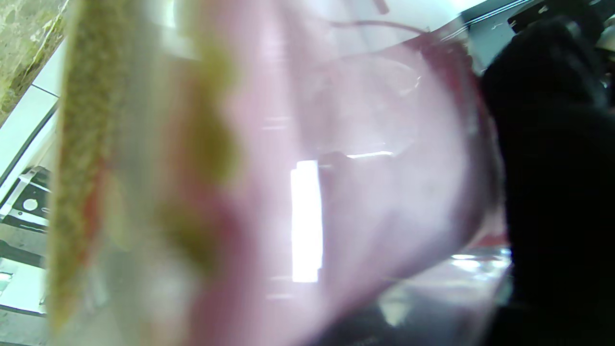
point (30,255) z distance from camera = 46.6 centimeters
lens-to-point (46,90) distance = 49.1 centimeters
less depth (point (24,27) vs point (28,216)) = point (24,27)
point (26,219) to point (28,216) dist = 0.6 centimeters
closer to camera (point (42,39) vs point (27,283)) = point (42,39)
point (26,219) distance from lens = 46.6 centimeters
line length point (30,255) to point (46,90) = 30.7 centimeters
